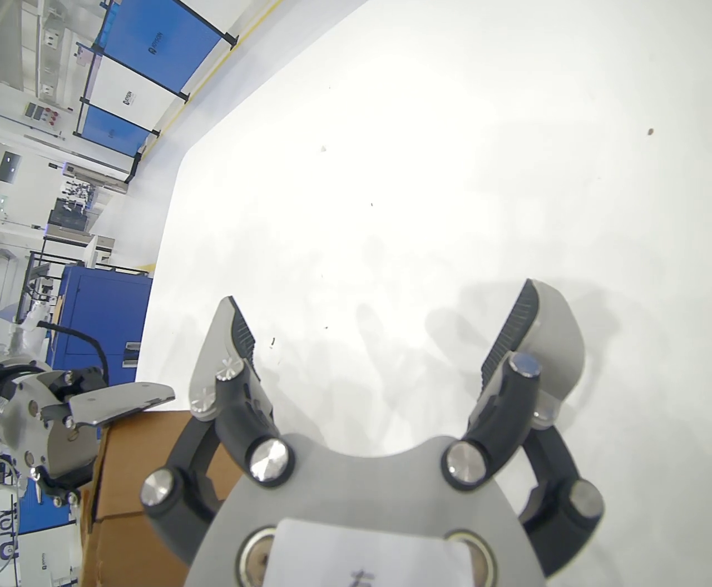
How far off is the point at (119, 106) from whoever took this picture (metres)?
about 3.564 m
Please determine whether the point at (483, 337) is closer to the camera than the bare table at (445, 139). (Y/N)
Y
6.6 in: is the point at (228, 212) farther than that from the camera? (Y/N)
Y
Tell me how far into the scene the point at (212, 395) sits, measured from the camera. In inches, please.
about 3.0 in
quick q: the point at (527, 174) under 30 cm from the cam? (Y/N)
Y
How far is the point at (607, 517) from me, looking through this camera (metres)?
about 0.109 m
